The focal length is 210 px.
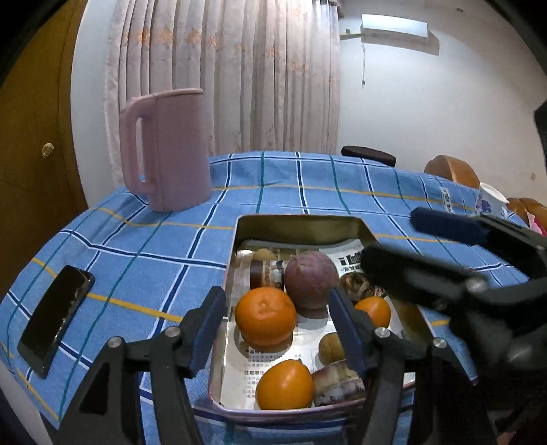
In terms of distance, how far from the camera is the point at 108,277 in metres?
0.194

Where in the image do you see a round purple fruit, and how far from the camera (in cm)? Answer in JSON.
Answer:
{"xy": [310, 279], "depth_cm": 16.1}

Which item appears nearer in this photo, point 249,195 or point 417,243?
point 417,243

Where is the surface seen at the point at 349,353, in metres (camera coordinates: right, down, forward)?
(0.032, 0.050, 0.076)

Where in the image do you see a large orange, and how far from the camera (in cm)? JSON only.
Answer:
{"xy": [265, 317], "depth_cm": 13.9}

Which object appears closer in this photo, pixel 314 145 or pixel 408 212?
pixel 408 212

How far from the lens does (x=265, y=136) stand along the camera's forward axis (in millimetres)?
1353

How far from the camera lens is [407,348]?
0.208 feet

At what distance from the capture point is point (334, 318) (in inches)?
4.04

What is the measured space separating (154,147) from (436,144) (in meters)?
2.776

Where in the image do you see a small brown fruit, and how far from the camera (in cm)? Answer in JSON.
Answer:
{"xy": [330, 347], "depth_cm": 13.1}

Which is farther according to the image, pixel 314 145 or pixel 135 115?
pixel 314 145

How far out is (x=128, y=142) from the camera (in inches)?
8.95

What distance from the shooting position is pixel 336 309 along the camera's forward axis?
0.332 feet

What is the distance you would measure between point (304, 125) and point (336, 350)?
202.4cm

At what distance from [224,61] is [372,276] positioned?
1.348 metres

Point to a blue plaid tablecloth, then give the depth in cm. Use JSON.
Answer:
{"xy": [137, 260], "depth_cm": 22.4}

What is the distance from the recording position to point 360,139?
2.317m

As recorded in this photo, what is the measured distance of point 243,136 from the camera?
1253mm

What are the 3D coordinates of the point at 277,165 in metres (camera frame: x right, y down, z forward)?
(0.004, -0.152, 0.439)

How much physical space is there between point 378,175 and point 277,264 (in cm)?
37.1
